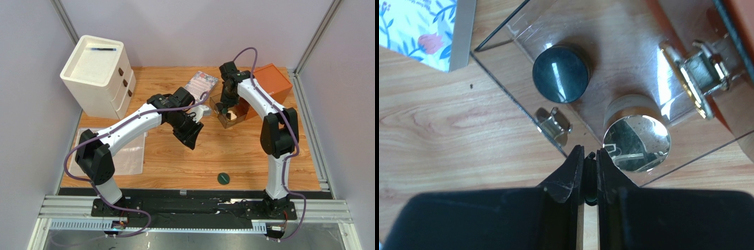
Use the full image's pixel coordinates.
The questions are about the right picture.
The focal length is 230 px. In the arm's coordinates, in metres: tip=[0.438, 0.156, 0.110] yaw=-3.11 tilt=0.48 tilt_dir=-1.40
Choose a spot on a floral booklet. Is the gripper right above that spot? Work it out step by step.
Floral booklet: at (417, 26)
Going straight down, the gripper lands at: (599, 108)
Offset right in the image ≈ -0.146 m
Offset up in the image ≈ 0.079 m
Image right, in the arm's axes = (cos(yaw), sin(yaw)) = (cos(-3.11), sin(-3.11)) = (-1.000, -0.032)
Image up, in the arm's axes = (-sin(yaw), cos(yaw)) = (0.032, -1.000)
Move = offset right × image right + offset up × image up = -0.146 × (-1.000, -0.032) + 0.079 × (0.032, -1.000) = (0.149, -0.074) m
Target = tip + move = (0.438, 0.156) + (0.149, -0.074) = (0.587, 0.082) m
Distance to move = √(0.149² + (-0.074)²) = 0.166 m
Lined up (within 0.02 m)? 0.166 ≥ 0.02, so no
